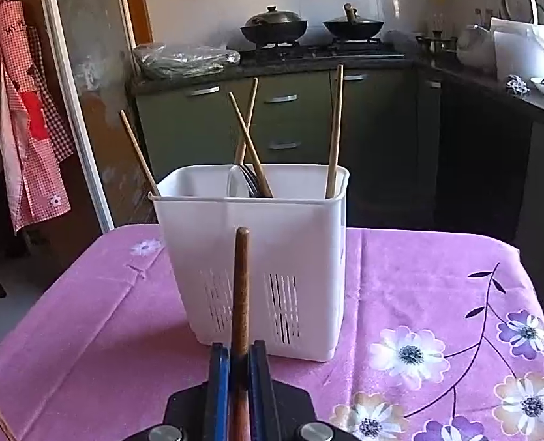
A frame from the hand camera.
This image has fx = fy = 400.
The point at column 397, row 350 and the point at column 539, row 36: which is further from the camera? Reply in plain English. Between the point at column 397, row 350 and the point at column 539, row 36, the greater distance from the camera belongs to the point at column 539, row 36.
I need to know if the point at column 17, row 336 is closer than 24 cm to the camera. no
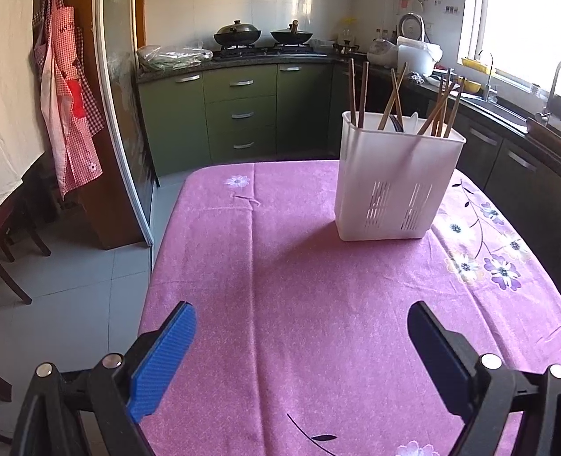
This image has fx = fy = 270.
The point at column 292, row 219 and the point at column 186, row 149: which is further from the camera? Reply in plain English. Between the point at column 292, row 219 and the point at column 186, row 149, the greater distance from the camera belongs to the point at column 186, row 149.
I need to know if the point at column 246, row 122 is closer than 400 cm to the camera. yes
